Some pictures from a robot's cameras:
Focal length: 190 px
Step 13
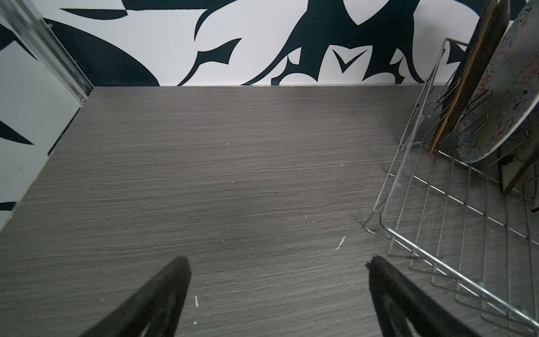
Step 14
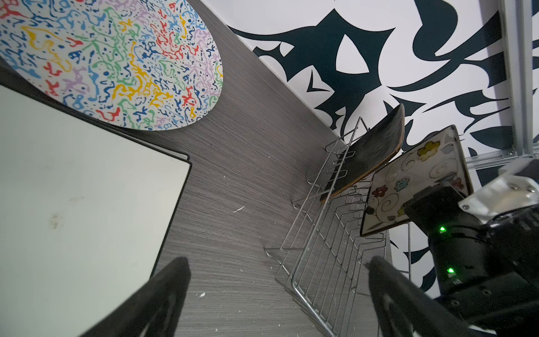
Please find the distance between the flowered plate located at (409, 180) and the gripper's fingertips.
39.0 cm
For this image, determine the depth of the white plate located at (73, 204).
16.6 cm
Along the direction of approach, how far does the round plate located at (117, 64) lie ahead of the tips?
20.7 cm
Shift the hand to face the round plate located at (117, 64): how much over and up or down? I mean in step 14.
20.0 cm left, 8.4 cm up
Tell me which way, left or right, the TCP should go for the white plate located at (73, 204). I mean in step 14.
left
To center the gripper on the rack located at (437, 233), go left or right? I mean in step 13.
right
